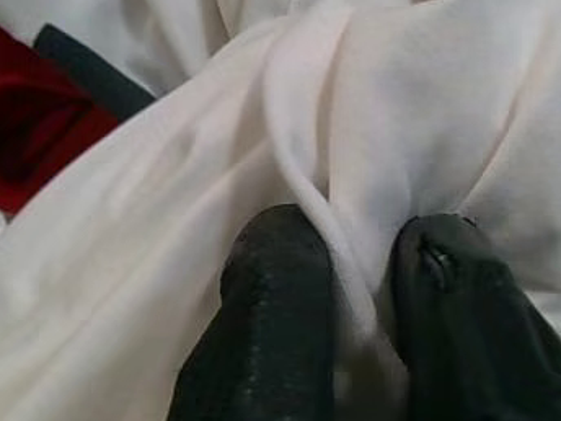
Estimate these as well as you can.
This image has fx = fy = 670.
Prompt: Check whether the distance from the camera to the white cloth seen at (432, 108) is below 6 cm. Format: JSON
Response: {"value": false}

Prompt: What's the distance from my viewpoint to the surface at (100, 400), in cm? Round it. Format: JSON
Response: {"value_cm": 10}

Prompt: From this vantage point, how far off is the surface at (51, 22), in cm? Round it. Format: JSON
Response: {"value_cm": 16}

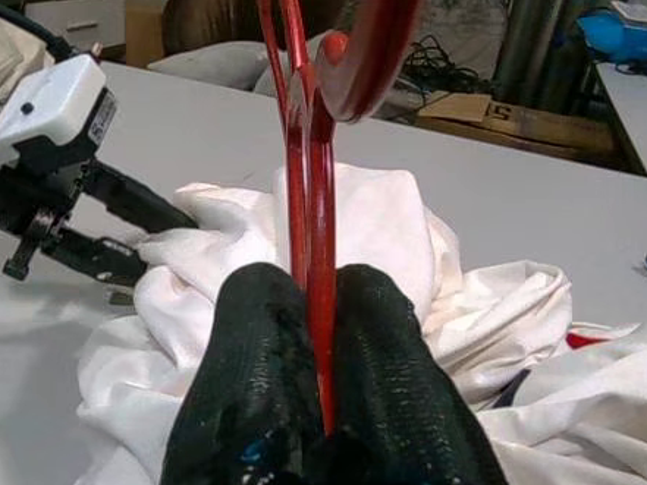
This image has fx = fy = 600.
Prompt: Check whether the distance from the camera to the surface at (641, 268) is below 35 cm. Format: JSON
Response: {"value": false}

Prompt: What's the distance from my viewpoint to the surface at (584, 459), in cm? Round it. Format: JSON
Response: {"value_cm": 21}

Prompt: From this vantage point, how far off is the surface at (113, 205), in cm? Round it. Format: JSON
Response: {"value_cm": 32}

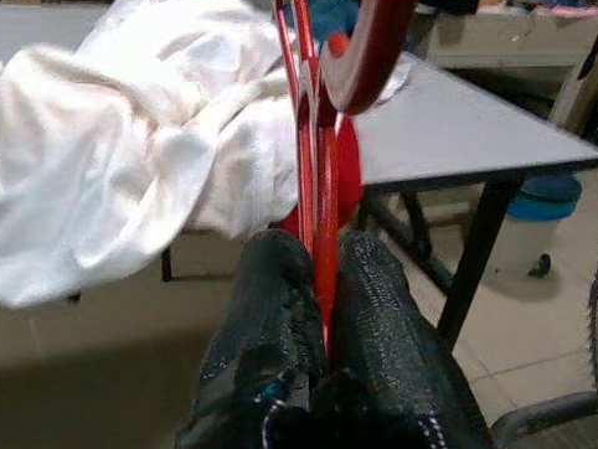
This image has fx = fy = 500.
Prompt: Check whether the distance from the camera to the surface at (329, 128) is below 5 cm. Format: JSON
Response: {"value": false}

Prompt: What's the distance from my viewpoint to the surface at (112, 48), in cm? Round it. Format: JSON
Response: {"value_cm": 41}

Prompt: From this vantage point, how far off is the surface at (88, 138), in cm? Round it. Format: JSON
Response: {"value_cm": 33}

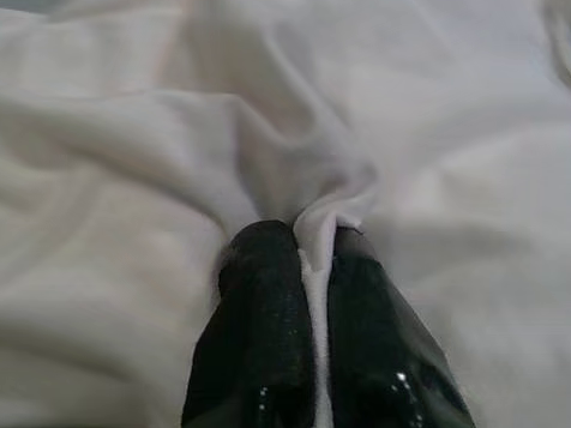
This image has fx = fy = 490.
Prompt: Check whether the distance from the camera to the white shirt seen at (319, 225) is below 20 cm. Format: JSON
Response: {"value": true}

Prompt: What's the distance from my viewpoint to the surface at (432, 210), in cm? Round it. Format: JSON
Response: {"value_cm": 10}

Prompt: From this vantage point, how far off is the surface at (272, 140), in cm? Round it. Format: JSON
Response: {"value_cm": 10}

